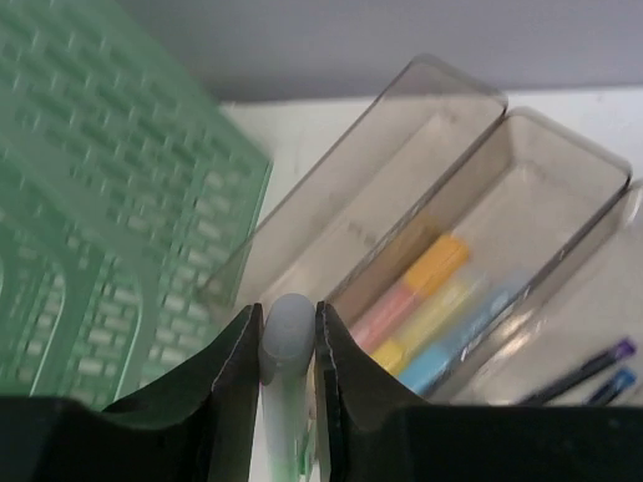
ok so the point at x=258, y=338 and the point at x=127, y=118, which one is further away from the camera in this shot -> point at x=127, y=118
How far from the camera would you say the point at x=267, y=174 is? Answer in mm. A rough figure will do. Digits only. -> 427
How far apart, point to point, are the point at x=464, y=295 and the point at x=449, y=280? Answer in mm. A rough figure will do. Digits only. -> 15
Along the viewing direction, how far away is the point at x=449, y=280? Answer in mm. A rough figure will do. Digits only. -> 318
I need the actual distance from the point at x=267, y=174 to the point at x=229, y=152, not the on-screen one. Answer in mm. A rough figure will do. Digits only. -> 53
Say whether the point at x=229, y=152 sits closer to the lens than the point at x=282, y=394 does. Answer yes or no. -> No
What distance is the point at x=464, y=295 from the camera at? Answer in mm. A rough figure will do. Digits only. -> 308
